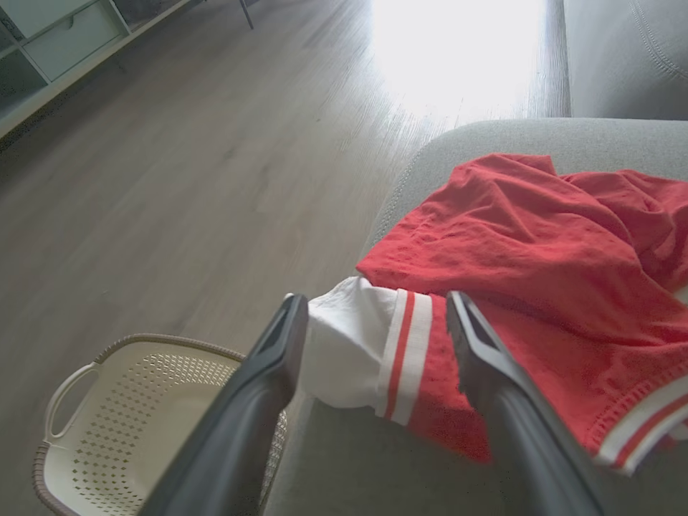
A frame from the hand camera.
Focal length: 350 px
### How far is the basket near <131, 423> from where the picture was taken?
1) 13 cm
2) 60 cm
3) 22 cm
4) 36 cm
2)

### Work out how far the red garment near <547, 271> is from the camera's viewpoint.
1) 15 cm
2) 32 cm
1)

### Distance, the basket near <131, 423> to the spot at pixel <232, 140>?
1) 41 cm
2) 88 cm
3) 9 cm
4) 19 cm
2)

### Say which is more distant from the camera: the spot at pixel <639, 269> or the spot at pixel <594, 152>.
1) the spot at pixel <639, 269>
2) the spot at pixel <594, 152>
2)

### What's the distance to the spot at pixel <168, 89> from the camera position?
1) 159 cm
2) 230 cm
1)

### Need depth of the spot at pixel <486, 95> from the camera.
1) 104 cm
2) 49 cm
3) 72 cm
1)

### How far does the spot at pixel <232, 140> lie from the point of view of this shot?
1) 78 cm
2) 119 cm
2)

